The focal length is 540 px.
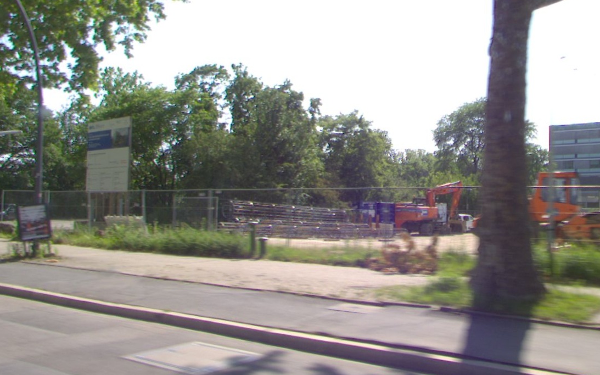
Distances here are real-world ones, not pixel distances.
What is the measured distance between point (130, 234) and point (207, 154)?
51.3ft

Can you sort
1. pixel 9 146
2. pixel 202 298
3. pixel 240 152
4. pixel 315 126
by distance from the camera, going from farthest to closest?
1. pixel 9 146
2. pixel 315 126
3. pixel 240 152
4. pixel 202 298

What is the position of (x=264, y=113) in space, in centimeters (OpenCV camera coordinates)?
(-232, -488, 3764)

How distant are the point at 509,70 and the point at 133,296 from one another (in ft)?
23.3

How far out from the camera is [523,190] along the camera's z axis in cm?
748

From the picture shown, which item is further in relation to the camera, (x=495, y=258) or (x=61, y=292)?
(x=61, y=292)

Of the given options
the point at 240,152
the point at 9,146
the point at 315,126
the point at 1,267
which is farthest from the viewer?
the point at 9,146

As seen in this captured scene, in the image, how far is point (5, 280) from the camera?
1177 centimetres

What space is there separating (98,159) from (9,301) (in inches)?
1067

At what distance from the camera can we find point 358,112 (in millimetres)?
50907

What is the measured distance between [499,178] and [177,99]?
31.9m

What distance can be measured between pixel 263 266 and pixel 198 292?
3.84 m

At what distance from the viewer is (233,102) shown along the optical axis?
45.2 m

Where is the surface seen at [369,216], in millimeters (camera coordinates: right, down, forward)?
(5429, 2177, 41688)

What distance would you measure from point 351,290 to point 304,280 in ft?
5.29

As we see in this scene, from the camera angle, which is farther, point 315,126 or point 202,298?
point 315,126

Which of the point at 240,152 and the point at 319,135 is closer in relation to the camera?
the point at 240,152

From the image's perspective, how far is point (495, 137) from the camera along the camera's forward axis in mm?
7626

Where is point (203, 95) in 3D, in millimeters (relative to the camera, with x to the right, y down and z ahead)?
(-7060, -6669, 42168)

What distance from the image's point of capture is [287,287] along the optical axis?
1001 cm

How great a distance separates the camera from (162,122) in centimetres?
3951

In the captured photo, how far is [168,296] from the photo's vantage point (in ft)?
31.1

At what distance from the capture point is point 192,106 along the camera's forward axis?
36.7 meters
